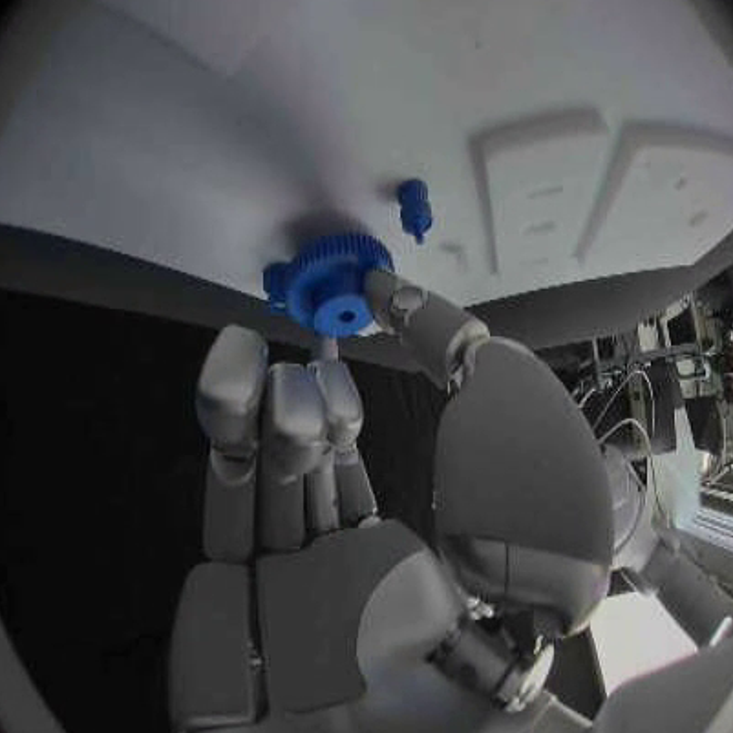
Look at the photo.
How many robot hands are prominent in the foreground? There is one robot hand in the foreground.
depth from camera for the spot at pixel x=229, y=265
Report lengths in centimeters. 13.4 centimetres.
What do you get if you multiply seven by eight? Fifty-six
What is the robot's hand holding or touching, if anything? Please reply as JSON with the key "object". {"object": "blue gear"}
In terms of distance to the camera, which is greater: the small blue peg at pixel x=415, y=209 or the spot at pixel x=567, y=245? The spot at pixel x=567, y=245.
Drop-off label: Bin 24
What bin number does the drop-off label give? The label gives bin number 24.
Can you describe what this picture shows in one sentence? A grey robotic hand reaches toward a pale surface, with its thumb at a blue toothed gear and a smaller blue part lying nearby.
